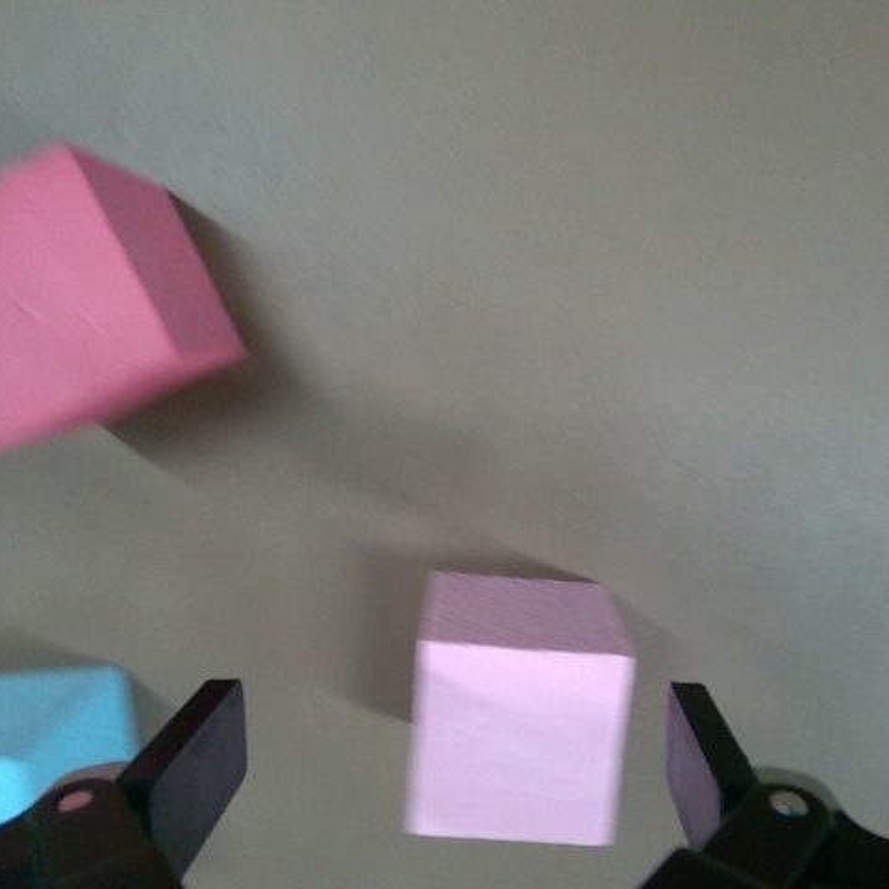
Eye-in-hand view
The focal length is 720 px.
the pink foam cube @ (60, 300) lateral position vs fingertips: left: 103 millimeters
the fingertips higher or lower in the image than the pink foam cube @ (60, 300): lower
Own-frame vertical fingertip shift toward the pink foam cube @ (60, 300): up
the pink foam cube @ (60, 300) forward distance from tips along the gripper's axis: 28 millimeters
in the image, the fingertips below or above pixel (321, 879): above
